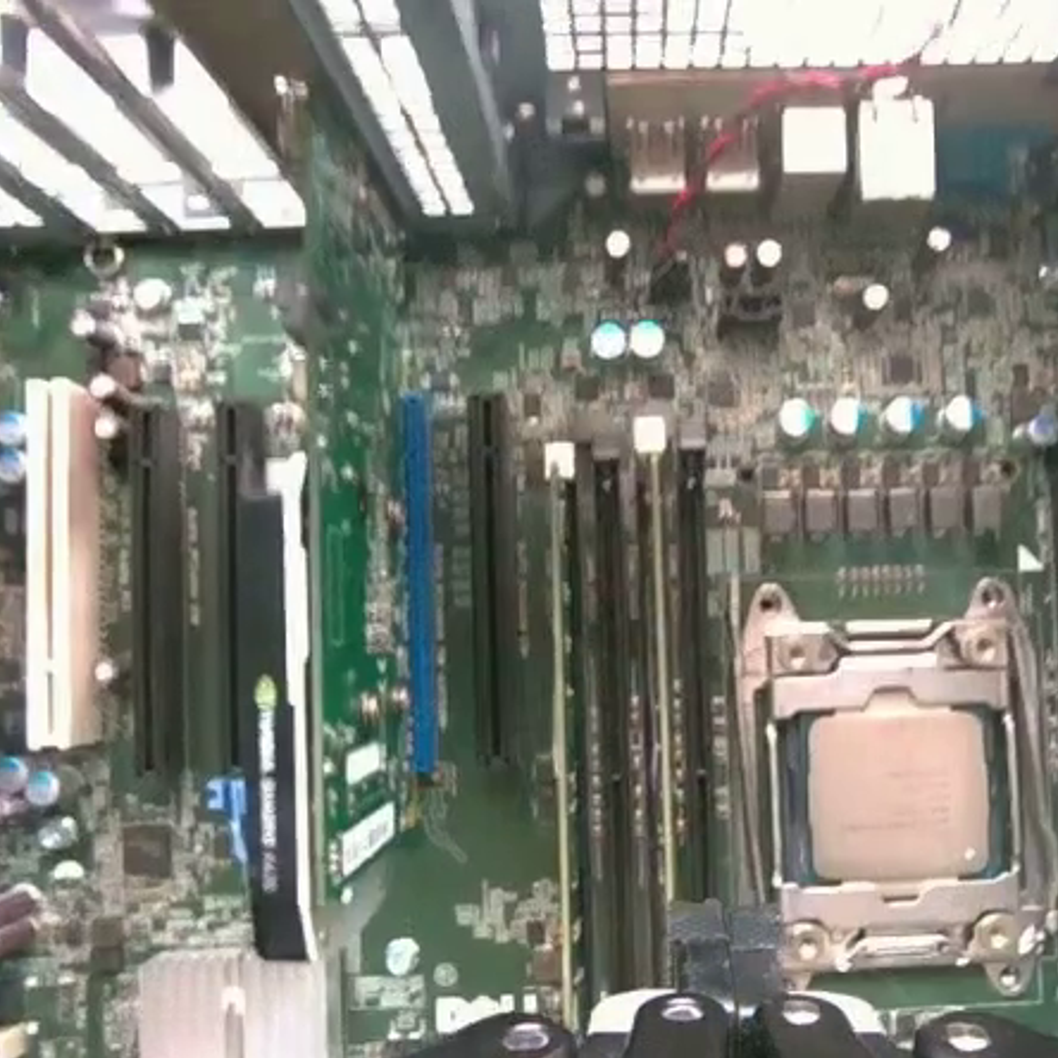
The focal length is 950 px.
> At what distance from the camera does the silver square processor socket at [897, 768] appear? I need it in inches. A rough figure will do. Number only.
9
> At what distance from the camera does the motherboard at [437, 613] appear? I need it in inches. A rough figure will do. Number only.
9
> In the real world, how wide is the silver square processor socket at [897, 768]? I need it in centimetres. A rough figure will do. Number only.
4
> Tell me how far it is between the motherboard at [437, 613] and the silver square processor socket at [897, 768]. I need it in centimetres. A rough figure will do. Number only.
12
